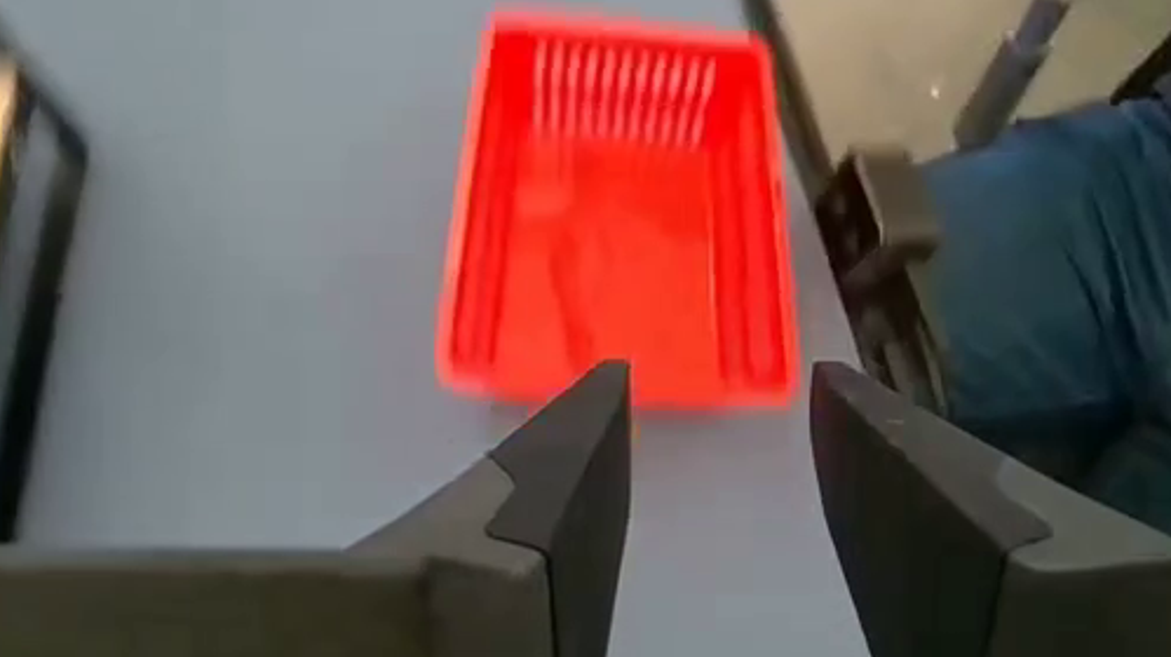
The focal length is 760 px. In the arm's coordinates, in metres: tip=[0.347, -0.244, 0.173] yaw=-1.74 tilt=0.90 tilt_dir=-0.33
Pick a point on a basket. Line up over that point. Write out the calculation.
Basket: at (620, 217)
Spot straight below the gripper: (579, 583)
Offset right in the picture ≈ 0.010 m
Offset up in the picture ≈ 0.145 m
Picture right, in the arm's axes = (cos(yaw), sin(yaw)) = (cos(-1.74), sin(-1.74)) = (-0.168, -0.986)
Picture up, in the arm's axes = (-sin(yaw), cos(yaw)) = (0.986, -0.168)
Move = offset right × picture right + offset up × picture up = 0.010 × (-0.168, -0.986) + 0.145 × (0.986, -0.168) = (0.141, -0.034) m
Target = tip + move = (0.347, -0.244) + (0.141, -0.034) = (0.488, -0.278) m
Length of the move = √(0.141² + (-0.034)²) = 0.145 m
Already lined up (within 0.02 m)? 0.145 ≥ 0.02, so no
